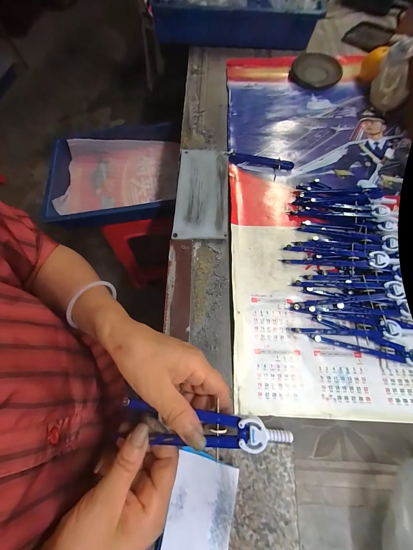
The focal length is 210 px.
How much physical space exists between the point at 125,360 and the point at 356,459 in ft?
0.963

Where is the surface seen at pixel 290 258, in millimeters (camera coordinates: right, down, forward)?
(134, -28, 346)

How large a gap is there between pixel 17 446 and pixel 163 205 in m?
0.456

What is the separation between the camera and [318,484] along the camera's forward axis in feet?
0.863

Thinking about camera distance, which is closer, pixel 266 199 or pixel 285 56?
pixel 266 199

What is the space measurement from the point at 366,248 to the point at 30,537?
0.465m

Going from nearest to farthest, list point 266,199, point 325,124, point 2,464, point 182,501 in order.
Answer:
point 2,464, point 182,501, point 266,199, point 325,124

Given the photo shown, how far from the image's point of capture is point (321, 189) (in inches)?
15.01

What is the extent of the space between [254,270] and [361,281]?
149 mm

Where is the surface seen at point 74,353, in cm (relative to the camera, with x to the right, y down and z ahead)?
(-14.1, 8.2, 22.8)

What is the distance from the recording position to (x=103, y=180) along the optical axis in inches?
24.73

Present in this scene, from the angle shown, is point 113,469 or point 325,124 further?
point 325,124

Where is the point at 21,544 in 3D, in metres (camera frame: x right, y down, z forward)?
(-0.134, 0.193, 0.162)

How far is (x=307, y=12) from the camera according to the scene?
477mm

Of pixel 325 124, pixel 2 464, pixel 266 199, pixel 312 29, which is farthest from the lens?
pixel 312 29

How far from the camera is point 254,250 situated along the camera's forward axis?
35.4 cm

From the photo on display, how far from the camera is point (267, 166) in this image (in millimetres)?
413

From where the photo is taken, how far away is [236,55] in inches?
20.58

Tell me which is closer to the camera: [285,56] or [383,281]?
[383,281]

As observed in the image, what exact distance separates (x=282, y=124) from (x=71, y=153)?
596mm

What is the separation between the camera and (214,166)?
40.3 centimetres

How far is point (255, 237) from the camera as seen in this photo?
0.361 meters

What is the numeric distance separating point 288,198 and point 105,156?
0.577m
